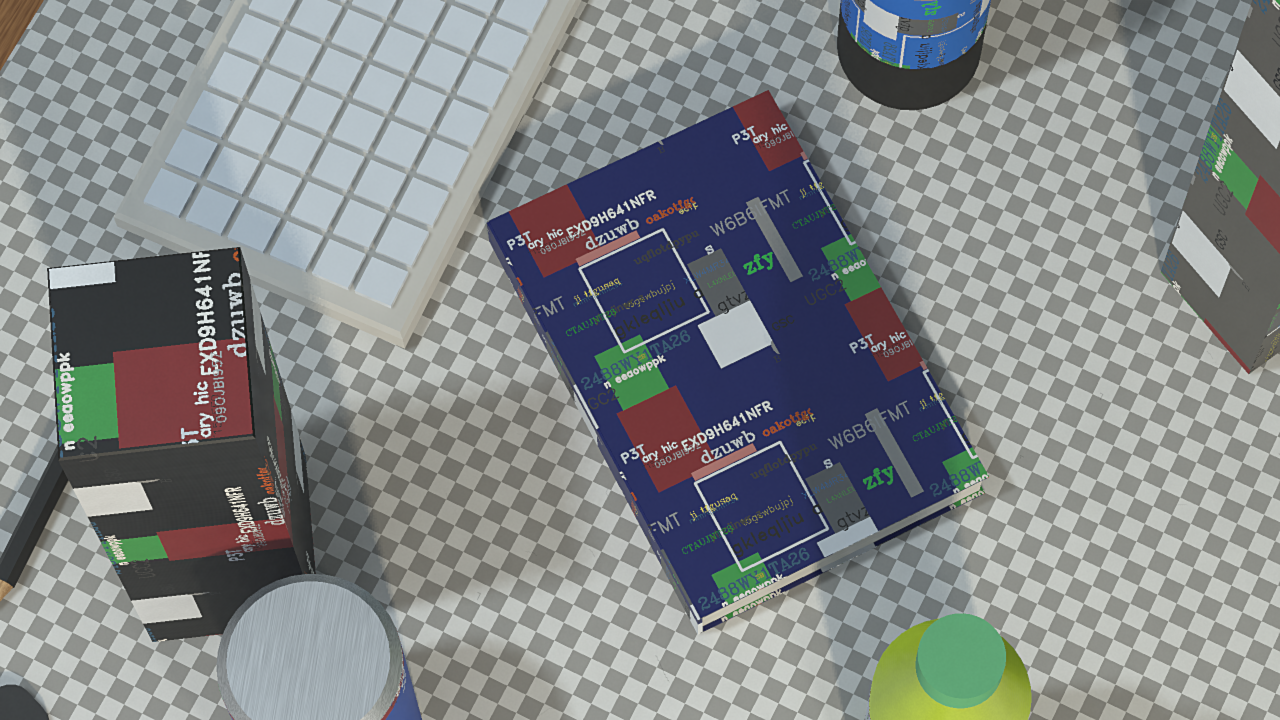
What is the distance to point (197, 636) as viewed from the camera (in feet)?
4.510

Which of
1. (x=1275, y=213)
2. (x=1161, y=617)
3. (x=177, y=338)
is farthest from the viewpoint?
(x=1161, y=617)

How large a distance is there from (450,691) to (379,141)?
230 mm

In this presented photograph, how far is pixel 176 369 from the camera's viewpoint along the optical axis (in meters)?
1.179

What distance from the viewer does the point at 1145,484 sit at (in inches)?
54.85

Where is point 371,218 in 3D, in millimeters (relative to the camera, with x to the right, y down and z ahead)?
(-108, -57, 1419)

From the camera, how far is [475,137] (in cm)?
143.1

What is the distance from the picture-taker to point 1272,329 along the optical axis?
4.482ft

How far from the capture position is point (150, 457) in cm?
117.7

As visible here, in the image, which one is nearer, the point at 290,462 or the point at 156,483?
the point at 156,483

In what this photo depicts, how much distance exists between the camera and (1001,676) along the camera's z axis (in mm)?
1196

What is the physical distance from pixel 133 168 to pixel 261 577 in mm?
218

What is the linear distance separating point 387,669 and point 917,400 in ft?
0.852

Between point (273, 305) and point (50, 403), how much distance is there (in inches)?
3.83

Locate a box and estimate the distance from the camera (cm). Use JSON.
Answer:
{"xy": [179, 434], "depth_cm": 117.1}

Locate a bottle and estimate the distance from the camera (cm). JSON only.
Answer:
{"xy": [950, 674], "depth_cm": 119.5}

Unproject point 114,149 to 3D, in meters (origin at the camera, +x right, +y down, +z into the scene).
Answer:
(-0.216, -0.087, 1.449)

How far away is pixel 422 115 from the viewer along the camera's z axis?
1434 mm

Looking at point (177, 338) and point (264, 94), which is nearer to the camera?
point (177, 338)
